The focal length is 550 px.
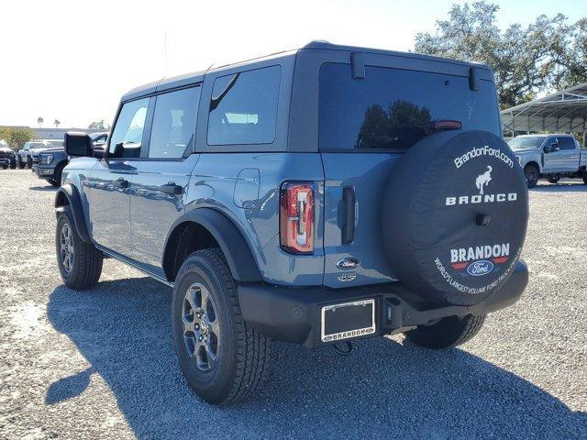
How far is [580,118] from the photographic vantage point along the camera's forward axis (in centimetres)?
3083

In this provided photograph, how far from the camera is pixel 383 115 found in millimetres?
2984

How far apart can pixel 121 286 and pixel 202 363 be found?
9.14ft

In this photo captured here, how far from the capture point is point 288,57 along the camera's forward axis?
2812 millimetres

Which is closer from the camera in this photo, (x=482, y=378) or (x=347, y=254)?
(x=347, y=254)

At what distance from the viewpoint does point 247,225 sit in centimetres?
286

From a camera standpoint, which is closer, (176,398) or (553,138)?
(176,398)

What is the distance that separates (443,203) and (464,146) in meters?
0.31

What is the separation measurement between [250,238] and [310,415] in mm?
1049

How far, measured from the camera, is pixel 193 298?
328 centimetres

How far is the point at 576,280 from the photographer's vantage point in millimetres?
5961

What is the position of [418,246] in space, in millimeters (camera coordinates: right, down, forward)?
(603, 126, 2645)

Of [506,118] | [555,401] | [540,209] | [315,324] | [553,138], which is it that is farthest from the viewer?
[506,118]

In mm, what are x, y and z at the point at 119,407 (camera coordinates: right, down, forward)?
(-973, 1049, 3074)

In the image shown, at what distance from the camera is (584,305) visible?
16.5 feet

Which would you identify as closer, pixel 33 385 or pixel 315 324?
pixel 315 324

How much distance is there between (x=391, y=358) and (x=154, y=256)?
1.83 meters

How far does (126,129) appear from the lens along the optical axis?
4.70m

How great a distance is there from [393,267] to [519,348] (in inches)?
70.8

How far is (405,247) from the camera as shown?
2.67m

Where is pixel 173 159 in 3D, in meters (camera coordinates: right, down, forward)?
(-0.81, -0.42, 3.74)

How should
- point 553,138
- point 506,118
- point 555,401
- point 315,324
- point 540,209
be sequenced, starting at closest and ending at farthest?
1. point 315,324
2. point 555,401
3. point 540,209
4. point 553,138
5. point 506,118

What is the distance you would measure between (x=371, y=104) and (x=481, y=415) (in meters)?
1.81
